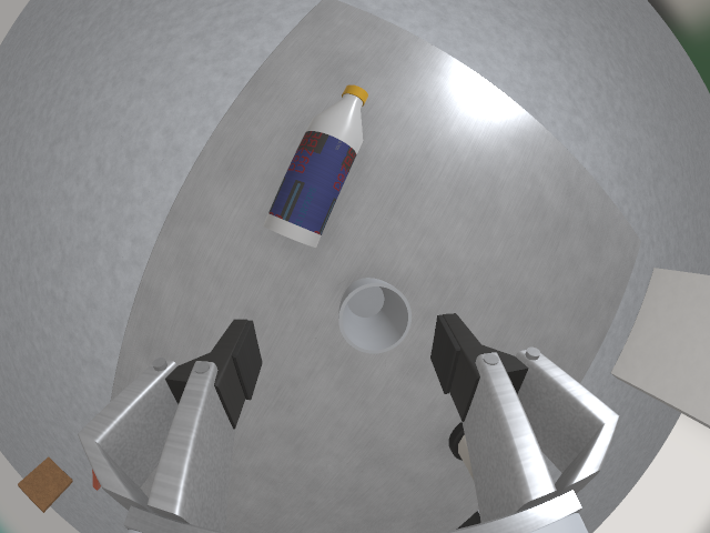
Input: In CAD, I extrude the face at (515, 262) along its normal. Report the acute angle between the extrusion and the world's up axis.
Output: Approximately 0 deg.
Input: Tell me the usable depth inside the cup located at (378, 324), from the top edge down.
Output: Approximately 9.3 centimeters.
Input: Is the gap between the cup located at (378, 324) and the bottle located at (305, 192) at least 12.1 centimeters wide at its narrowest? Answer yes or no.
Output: No.
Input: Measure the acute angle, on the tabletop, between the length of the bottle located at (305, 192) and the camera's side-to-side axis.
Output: Approximately 67 deg.
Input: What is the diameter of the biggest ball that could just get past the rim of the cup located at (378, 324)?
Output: Approximately 6.3 centimeters.
